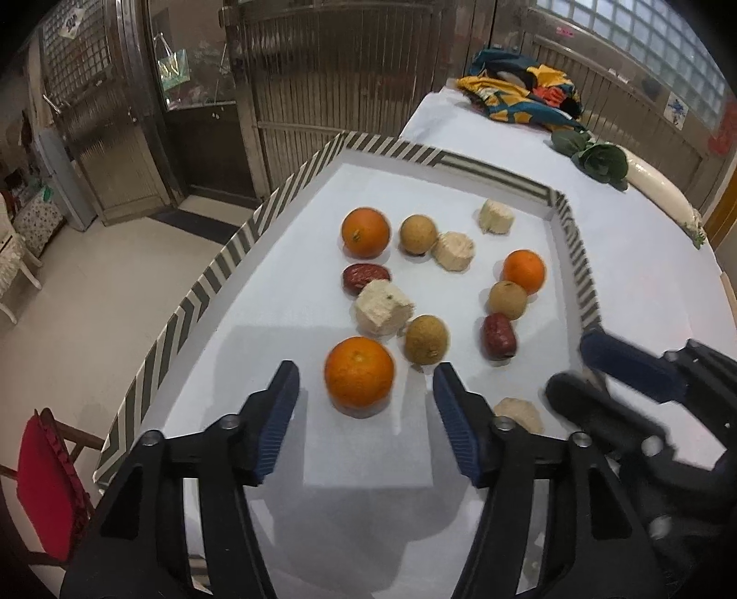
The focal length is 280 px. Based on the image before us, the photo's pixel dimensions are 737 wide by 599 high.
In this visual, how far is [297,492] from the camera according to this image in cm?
11.0

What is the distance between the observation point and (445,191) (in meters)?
0.245

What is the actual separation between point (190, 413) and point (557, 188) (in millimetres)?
426

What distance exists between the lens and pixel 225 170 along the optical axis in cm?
128.4

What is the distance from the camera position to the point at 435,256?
19.2 centimetres

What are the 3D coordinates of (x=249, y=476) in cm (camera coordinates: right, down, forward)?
(-3.1, 4.8, 6.2)

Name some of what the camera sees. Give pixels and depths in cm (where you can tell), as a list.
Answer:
- green vegetable [598, 158]
- red chair [42, 474]
- orange [359, 376]: 11.7 cm
- white radish [663, 193]
- colourful cloth [520, 98]: 36.1 cm

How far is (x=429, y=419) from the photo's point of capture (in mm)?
134

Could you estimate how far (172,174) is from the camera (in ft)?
4.342

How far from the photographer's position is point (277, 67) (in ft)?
2.128

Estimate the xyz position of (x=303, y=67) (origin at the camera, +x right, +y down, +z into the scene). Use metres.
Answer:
(-0.188, -0.713, 0.631)

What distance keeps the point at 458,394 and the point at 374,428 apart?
56 mm

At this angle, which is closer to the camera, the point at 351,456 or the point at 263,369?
the point at 351,456

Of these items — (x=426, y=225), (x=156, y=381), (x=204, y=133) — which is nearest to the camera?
(x=156, y=381)

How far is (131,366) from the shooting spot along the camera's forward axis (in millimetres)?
889

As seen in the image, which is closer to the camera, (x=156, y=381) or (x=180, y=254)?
(x=156, y=381)

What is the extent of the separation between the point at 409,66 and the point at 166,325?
2.597 ft

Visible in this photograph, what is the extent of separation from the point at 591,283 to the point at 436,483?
0.511 ft
